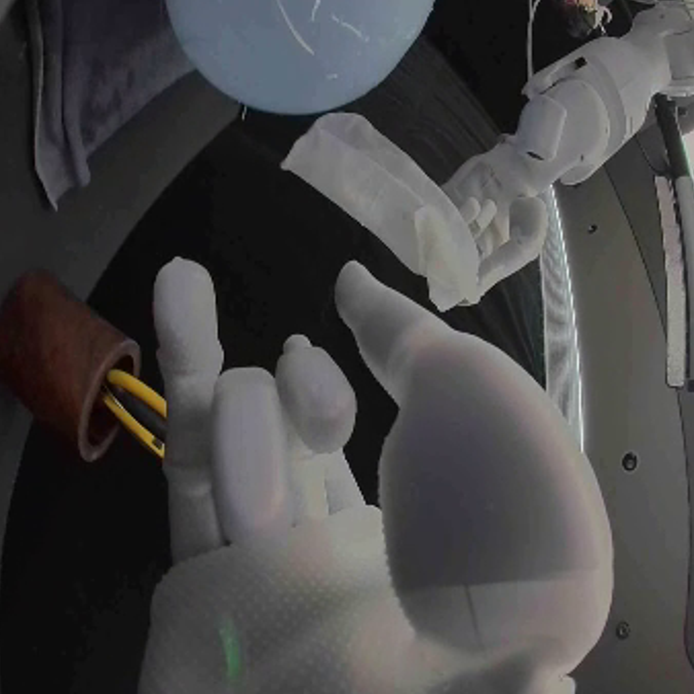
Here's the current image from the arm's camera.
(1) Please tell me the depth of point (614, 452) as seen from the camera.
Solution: 92.1 centimeters.
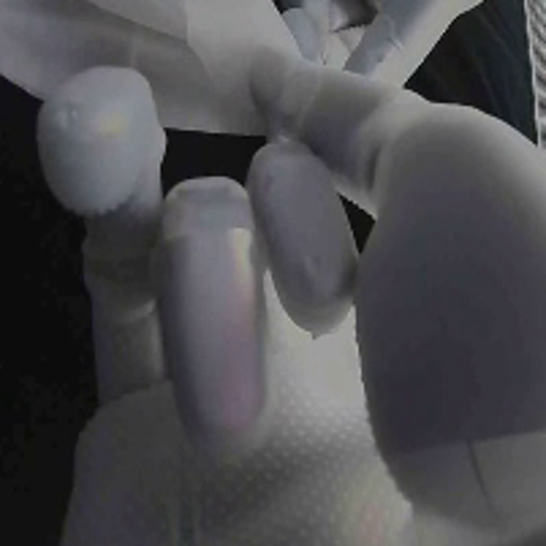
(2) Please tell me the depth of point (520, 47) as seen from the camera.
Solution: 140.6 centimeters.
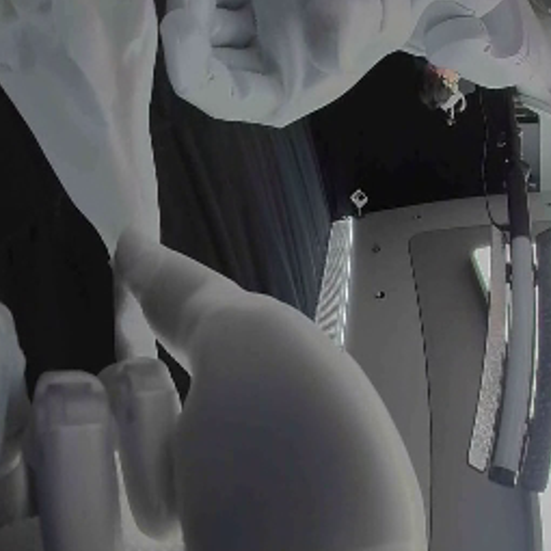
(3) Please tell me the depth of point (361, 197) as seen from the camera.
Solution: 297.0 centimeters.
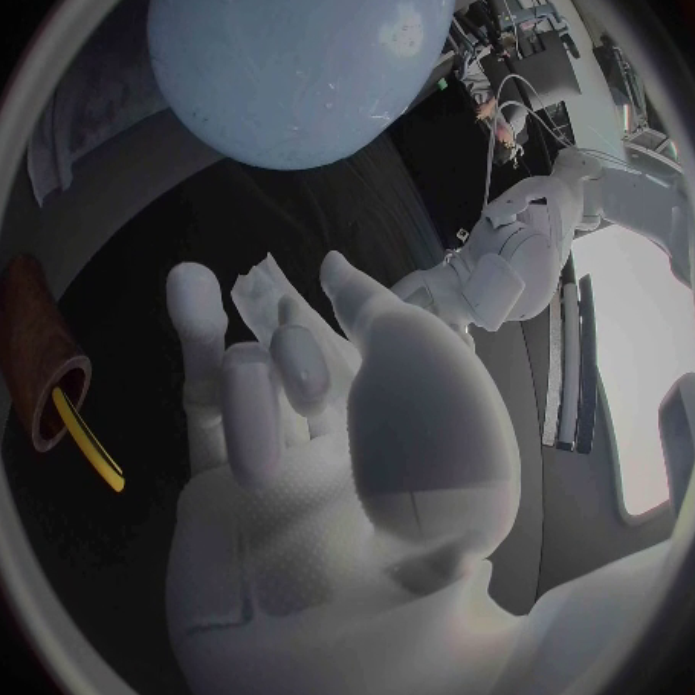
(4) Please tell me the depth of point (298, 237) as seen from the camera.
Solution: 74.3 centimeters.
